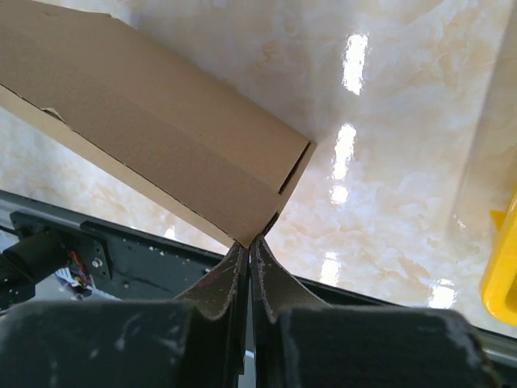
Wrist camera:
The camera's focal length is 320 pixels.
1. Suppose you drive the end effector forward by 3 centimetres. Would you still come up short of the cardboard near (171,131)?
Yes
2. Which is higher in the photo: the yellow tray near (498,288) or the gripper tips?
The gripper tips
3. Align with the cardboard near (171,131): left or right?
left
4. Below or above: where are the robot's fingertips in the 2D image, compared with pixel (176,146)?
Below
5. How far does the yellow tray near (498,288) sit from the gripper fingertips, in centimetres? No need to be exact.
15
